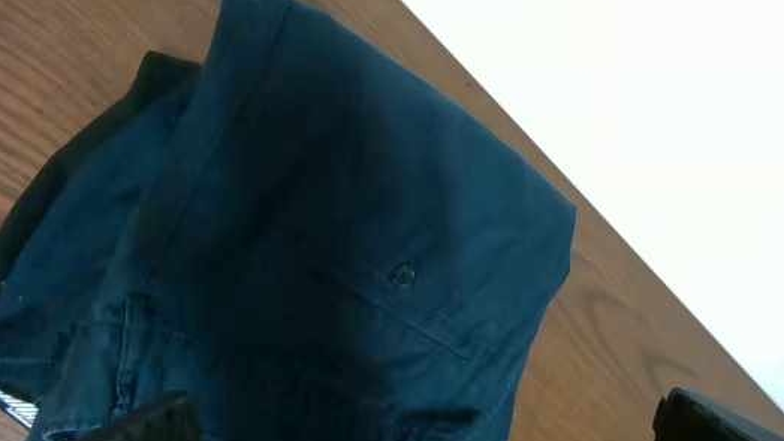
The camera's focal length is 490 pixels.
Give a pixel on a small button, and its distance along the optical axis in metres.

(404, 277), 0.282 meters

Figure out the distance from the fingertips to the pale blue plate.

Not in this picture

